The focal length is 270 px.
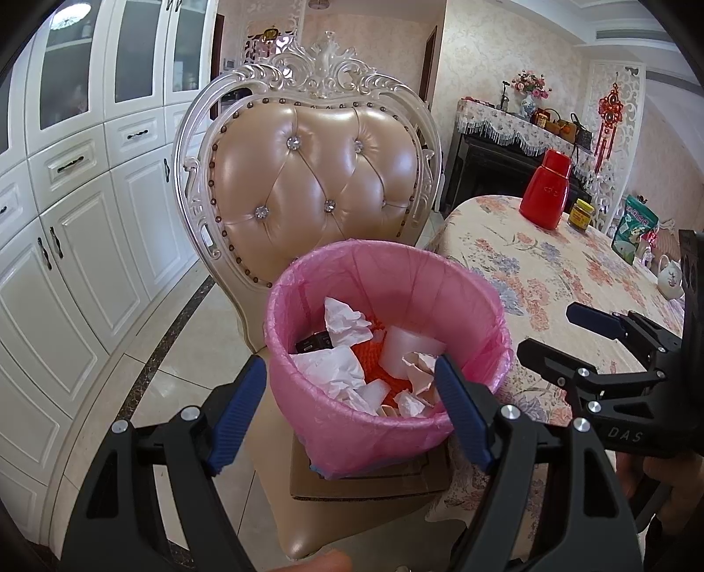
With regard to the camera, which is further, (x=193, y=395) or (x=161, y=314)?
(x=161, y=314)

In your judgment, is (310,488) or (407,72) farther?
(407,72)

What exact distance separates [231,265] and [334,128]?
0.306 m

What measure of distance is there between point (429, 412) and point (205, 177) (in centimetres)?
45.7

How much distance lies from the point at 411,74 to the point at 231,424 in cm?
417.6

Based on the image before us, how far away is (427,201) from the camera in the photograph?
0.584 m

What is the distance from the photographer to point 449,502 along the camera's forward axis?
0.920 feet

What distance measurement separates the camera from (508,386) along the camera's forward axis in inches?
9.37

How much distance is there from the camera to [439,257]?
12.64 inches

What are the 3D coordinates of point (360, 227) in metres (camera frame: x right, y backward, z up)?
(0.020, -0.523, 0.122)

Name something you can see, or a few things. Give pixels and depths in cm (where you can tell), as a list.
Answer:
- green packet (636, 228)
- bin (386, 409): 30.5 cm
- tufted beige chair (317, 176): 43.5 cm

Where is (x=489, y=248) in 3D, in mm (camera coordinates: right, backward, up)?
(262, -463, 77)

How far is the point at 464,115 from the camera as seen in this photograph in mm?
1862

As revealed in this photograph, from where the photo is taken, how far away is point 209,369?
0.999 m

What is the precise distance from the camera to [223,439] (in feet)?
0.233

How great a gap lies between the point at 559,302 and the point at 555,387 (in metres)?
0.200

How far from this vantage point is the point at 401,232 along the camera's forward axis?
23.94 inches

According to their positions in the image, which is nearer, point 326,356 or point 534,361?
point 534,361
